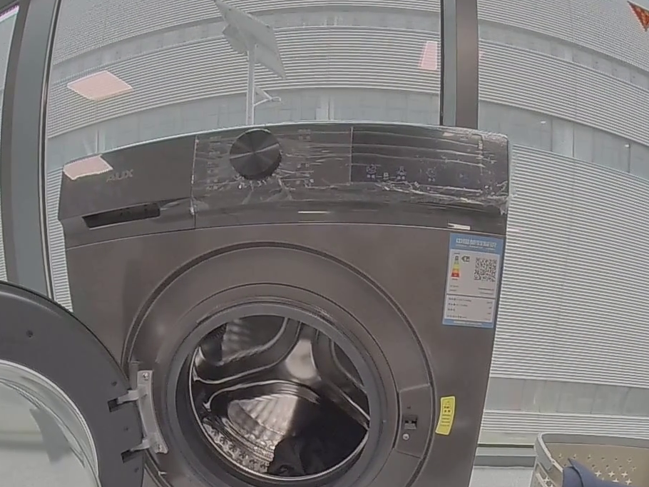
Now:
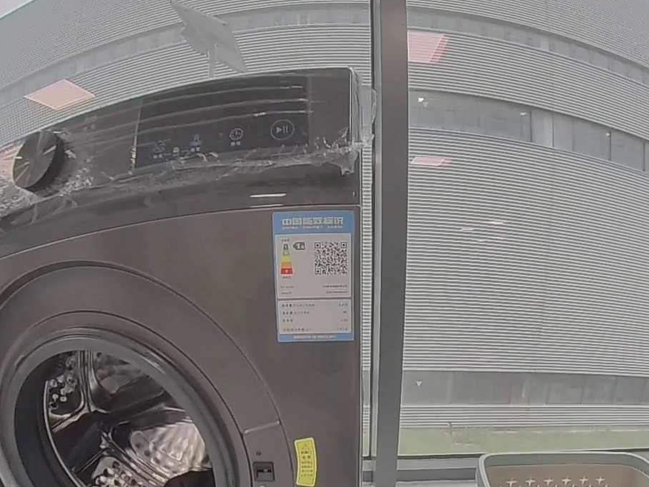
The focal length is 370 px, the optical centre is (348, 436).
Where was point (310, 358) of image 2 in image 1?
[462, 338]
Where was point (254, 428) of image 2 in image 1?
[409, 387]
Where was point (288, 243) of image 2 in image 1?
[458, 256]
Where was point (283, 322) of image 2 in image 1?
[448, 310]
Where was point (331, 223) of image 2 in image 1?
[488, 246]
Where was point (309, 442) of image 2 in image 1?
[451, 399]
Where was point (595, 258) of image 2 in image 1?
[624, 275]
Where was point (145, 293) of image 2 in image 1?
[341, 276]
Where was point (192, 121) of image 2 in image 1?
[397, 155]
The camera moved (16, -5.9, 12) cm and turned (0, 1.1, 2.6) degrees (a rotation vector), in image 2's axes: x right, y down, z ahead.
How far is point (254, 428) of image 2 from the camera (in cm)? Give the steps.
Match in image 1: (409, 387)
Lens distortion: small
Corrected for the turn = (409, 387) rotated by (0, -1.1, -2.6) degrees = (399, 385)
Shift in x = 399 − 254 = 145 px
Pixels from centre = 399 − 348 = 51 px
Depth = (focal length × move right − pixels from centre × move ahead) ÷ shift = (370 × 16 − 51 × 12) ÷ 145 = (5920 − 612) ÷ 145 = 5308 ÷ 145 = 36.6 cm
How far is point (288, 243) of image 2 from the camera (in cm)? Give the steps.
Match in image 1: (458, 256)
Lens distortion: too large to triangulate
Estimated depth ≈ 27.9 cm
